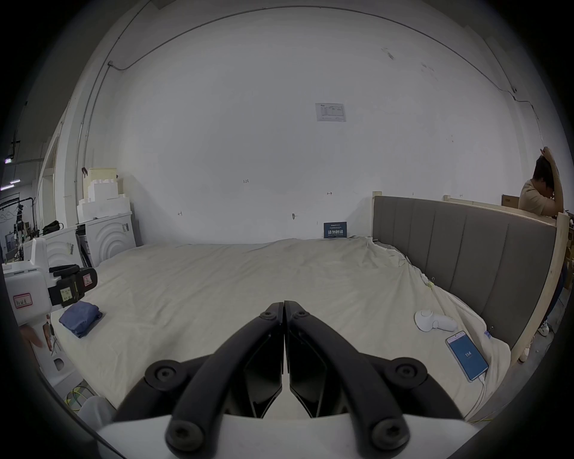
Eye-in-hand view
What distance is the surface at (182,186) from the camera at?

48.8 inches

I want to know how far the surface at (311,82) is from the camera.

39.7 inches

checking depth order, the surface at (143,197) or the surface at (250,86) nearer the camera?

the surface at (250,86)

How much distance separates the camera from the surface at (257,219)?

49.7 inches

From where this photo was taken, how far away is the surface at (194,95)?

41.4 inches

what is distance between the surface at (311,82) and the surface at (257,219)

47.1 inches

Now find how far the surface at (182,186) is from the surface at (194,95).

33.9 inches

